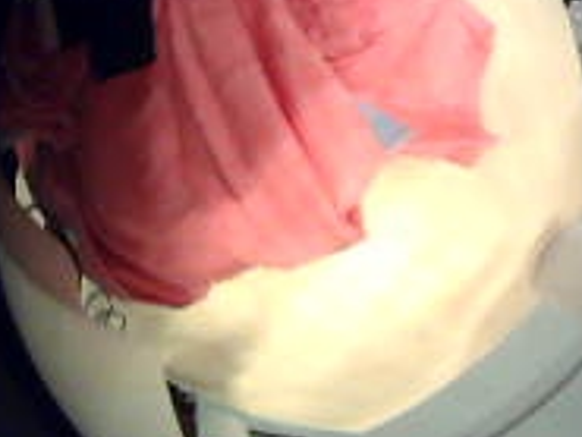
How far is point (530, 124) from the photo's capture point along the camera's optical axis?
0.489 ft

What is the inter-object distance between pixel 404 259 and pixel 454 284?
0.099 meters

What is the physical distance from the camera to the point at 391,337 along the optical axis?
0.292 meters

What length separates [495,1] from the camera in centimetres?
9.6

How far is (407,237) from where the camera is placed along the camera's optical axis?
8.51 inches

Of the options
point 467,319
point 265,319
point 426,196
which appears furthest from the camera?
point 467,319

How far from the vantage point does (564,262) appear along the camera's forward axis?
0.665 ft

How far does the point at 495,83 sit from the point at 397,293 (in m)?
0.254

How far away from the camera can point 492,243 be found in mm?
224

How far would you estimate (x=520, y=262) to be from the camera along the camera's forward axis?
9.70 inches

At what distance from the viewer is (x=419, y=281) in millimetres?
245

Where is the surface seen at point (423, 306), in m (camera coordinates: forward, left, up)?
(0.267, -0.152, -0.120)

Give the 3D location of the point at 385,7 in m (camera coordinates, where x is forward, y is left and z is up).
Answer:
(0.108, -0.047, 0.137)

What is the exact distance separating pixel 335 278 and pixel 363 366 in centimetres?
18.7

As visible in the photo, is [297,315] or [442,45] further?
[297,315]

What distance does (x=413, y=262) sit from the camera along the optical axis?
0.232 m

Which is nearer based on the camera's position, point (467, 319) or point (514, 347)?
point (467, 319)

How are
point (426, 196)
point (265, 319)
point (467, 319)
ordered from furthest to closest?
point (467, 319) > point (265, 319) > point (426, 196)

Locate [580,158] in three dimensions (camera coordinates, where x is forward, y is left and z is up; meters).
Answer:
(0.160, -0.415, 0.064)

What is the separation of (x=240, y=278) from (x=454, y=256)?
228 mm

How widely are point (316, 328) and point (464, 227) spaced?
203 millimetres

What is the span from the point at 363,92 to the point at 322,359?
32.0 cm

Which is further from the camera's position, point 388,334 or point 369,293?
point 388,334
